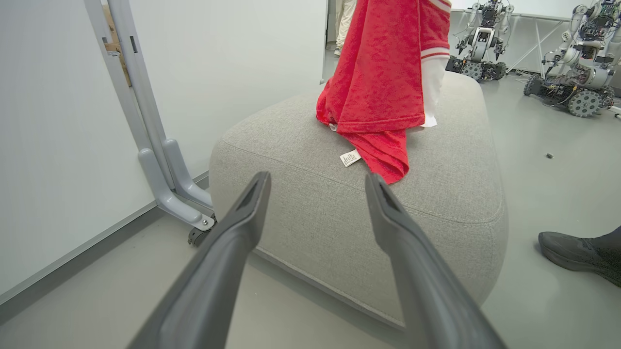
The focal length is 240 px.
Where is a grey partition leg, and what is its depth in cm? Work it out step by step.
Position in the image: (160, 184)
Opposite edges: (138, 159), (201, 230)
Size in the image = sqrt((201 - 138)**2 + (230 - 159)**2) = 95 px
Real size ~ 25.0 cm
Depth = focal length * real size / size in the image = 240 * 25.0 / 95 = 63.2 cm
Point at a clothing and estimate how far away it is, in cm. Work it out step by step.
Position in the image: (383, 73)
Opposite edges: (338, 60), (438, 100)
Size in the image = sqrt((438 - 338)**2 + (100 - 60)**2) = 108 px
Real size ~ 16.9 cm
Depth = focal length * real size / size in the image = 240 * 16.9 / 108 = 37.6 cm
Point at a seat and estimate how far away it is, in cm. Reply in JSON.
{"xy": [340, 204], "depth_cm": 36.6}
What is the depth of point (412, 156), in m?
0.386
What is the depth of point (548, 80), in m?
2.095
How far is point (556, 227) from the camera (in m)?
0.774
